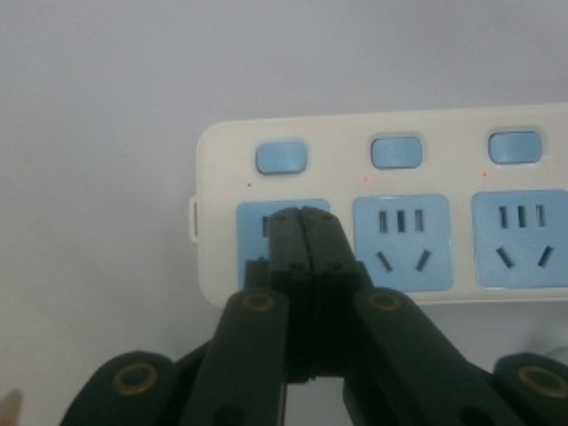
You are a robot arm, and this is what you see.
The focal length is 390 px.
The spot at pixel (68, 73) and the white power strip at (423, 205) are 17 centimetres apart.
The distance between the lens and the white power strip at (423, 205) is 14 centimetres.
The distance between the camera and the spot at pixel (25, 189) comes out to 17 centimetres.
